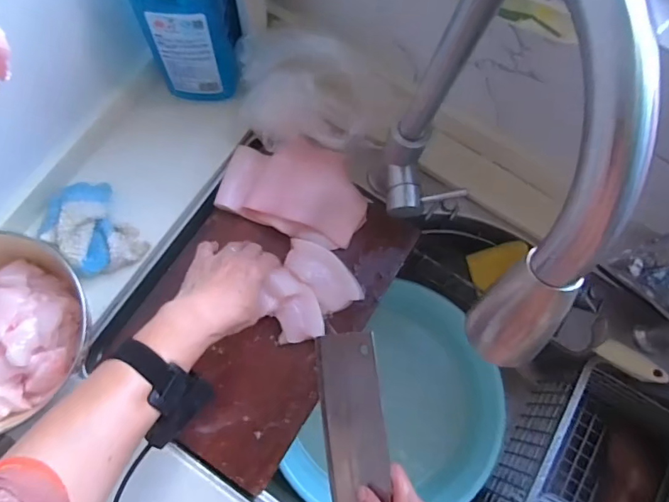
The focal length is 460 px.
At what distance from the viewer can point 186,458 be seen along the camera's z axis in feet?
1.65

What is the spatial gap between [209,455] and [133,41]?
49.1cm

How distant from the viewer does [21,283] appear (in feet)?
1.58

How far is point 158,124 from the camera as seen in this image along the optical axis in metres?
0.60

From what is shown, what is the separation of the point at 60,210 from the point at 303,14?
400mm

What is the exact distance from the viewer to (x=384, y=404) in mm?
703

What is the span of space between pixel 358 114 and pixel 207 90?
0.20m

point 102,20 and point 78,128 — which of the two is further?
point 78,128

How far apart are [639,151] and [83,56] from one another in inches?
21.04

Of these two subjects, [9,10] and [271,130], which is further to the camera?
[271,130]

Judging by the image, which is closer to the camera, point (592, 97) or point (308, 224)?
point (592, 97)

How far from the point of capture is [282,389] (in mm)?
563

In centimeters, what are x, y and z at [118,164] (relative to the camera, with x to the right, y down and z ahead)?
(-28.5, -11.3, 58.8)

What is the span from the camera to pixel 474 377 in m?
0.67

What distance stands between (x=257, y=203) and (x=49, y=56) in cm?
27.2

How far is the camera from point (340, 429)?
48.3cm

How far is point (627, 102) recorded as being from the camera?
204 millimetres

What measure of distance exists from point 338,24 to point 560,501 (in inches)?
26.38

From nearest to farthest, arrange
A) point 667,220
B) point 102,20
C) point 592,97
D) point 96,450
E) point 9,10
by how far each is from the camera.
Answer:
point 592,97 → point 96,450 → point 9,10 → point 102,20 → point 667,220

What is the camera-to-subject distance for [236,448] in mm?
521

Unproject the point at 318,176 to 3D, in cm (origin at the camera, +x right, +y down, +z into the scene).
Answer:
(-2.2, -9.3, 57.4)

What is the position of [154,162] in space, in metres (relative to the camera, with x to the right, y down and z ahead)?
(-0.243, -0.119, 0.605)

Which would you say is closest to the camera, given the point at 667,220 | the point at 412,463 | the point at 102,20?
the point at 102,20
